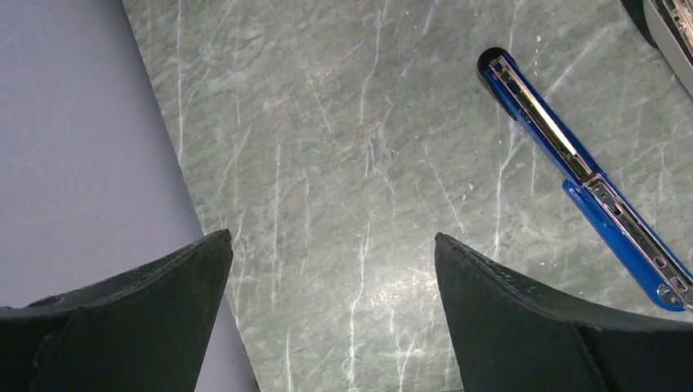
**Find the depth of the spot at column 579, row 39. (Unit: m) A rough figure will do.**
0.31

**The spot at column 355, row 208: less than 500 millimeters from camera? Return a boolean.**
True

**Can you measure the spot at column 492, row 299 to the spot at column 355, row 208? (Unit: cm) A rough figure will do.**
29

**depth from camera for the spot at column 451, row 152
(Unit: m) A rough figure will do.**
0.35

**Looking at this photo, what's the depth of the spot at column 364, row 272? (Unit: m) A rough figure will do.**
0.39

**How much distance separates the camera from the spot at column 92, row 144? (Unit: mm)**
352

